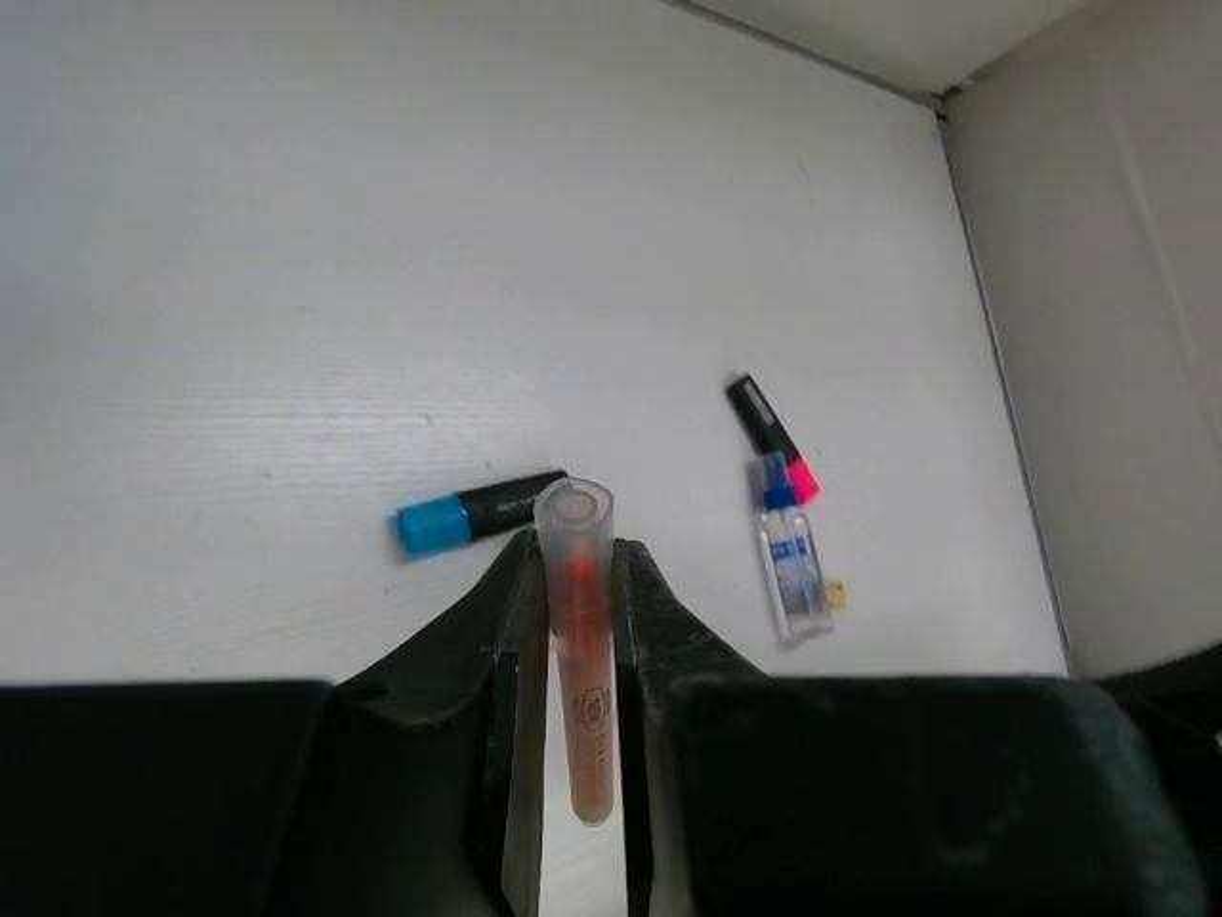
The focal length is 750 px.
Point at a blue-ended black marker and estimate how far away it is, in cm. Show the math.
Location: (443, 524)
Endpoints: (478, 490), (491, 534)
Size in the image = sqrt((491 - 478)^2 + (534 - 490)^2) = 46 px
True size ≈ 2.4 cm
Depth = focal length * true size / size in the image = 750 * 2.4 / 46 = 39.1 cm
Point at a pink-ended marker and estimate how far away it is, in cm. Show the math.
Location: (753, 409)
Endpoints: (733, 380), (810, 501)
Size in the image = sqrt((810 - 733)^2 + (501 - 380)^2) = 143 px
True size ≈ 10.6 cm
Depth = focal length * true size / size in the image = 750 * 10.6 / 143 = 55.6 cm
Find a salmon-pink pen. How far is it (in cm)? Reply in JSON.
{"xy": [575, 507], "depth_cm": 13.4}
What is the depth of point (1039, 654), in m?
0.733
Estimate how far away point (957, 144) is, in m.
0.860
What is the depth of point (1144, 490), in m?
0.764
